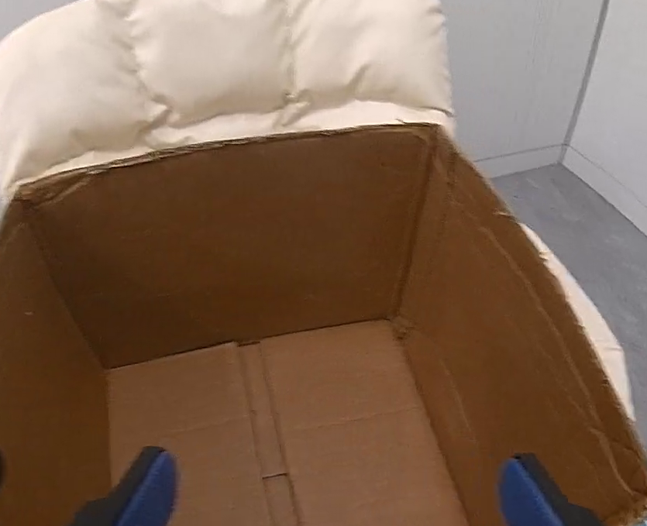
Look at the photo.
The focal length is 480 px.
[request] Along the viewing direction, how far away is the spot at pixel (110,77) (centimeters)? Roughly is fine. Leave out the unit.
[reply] 43
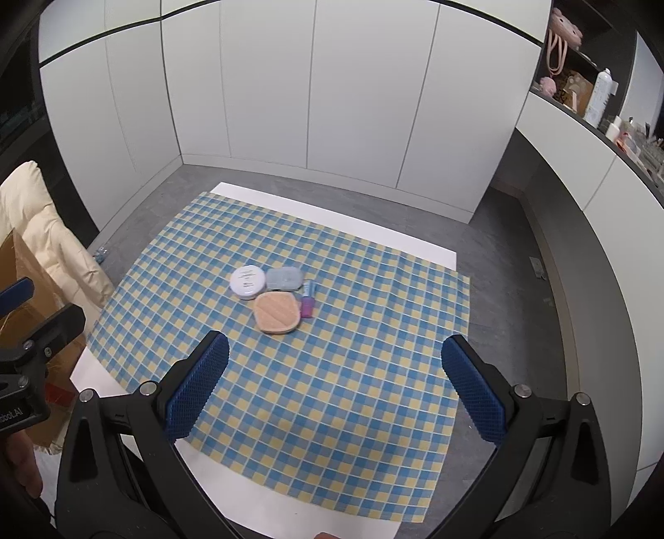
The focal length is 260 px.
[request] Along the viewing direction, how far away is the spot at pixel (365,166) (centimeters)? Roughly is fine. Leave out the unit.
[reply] 117
